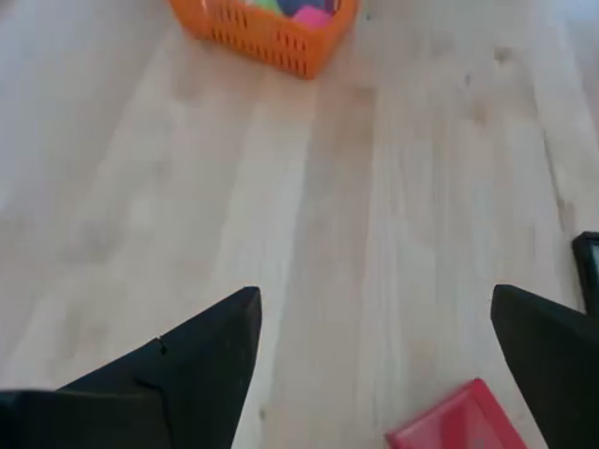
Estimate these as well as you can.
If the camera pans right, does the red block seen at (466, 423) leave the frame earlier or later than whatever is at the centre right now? Later
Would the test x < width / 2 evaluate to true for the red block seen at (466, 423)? No
